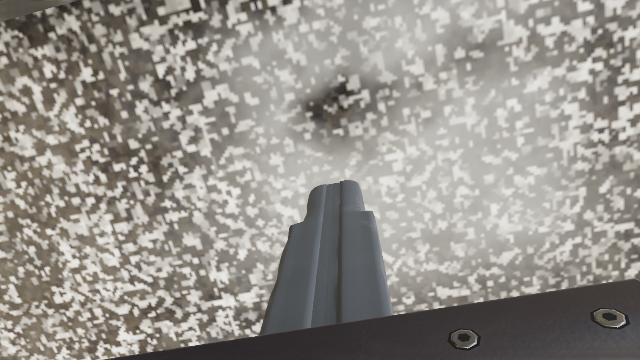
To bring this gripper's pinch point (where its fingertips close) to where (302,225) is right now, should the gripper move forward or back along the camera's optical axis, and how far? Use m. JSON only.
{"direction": "back", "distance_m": 0.041}

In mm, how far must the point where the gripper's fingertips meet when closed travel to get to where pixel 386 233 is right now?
90

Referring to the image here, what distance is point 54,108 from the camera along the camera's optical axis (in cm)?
25.4

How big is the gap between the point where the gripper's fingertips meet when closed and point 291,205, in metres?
0.083

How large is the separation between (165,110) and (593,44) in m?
0.238

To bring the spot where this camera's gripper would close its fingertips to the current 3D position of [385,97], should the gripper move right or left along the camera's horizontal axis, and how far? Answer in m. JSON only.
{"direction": "right", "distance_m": 0.029}

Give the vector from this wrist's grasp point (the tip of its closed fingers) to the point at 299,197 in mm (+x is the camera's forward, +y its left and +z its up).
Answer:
(77, 21, 1)

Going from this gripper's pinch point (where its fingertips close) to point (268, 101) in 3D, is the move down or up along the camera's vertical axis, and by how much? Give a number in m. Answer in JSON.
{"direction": "up", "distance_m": 0.057}

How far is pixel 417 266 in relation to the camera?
10.72 inches

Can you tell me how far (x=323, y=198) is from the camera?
16.5cm

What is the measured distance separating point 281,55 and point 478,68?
10.8cm

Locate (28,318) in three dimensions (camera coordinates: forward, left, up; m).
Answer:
(0.305, 0.209, -0.099)

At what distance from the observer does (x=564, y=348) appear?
0.058 meters

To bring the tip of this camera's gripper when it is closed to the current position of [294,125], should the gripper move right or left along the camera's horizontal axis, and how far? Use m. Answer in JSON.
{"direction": "left", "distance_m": 0.023}

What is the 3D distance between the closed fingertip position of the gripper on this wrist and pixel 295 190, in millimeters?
80

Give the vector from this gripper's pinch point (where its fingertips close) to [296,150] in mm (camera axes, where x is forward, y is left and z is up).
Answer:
(68, 22, 30)

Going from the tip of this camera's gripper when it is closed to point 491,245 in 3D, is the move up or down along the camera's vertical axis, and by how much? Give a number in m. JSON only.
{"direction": "down", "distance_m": 0.028}

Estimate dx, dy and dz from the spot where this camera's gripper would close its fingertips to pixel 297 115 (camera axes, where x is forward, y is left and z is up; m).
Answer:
(0.061, 0.021, 0.049)

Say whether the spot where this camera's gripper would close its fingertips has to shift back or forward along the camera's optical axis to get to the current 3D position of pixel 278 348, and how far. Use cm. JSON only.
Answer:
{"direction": "back", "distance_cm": 11.4}

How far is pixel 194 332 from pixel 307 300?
230 millimetres
